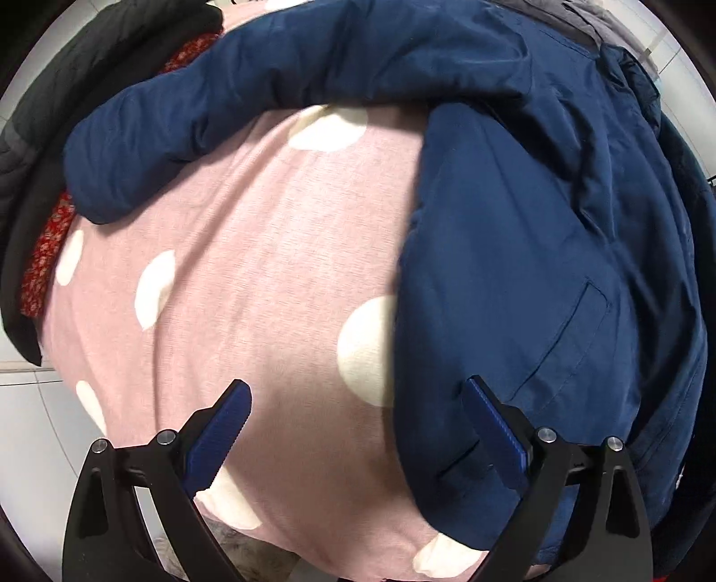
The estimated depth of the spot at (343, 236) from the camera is 164mm.
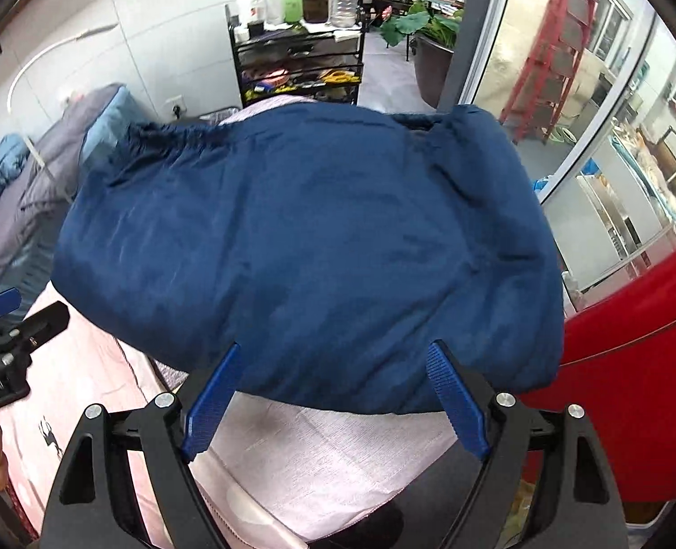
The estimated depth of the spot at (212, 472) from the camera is 214mm.
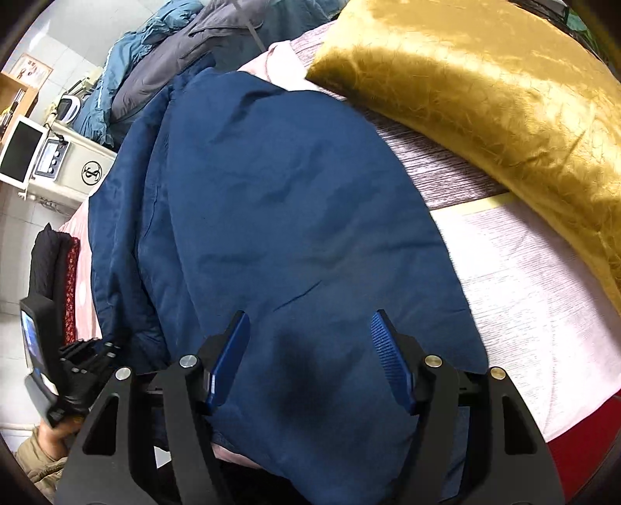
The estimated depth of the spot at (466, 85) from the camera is 107mm.
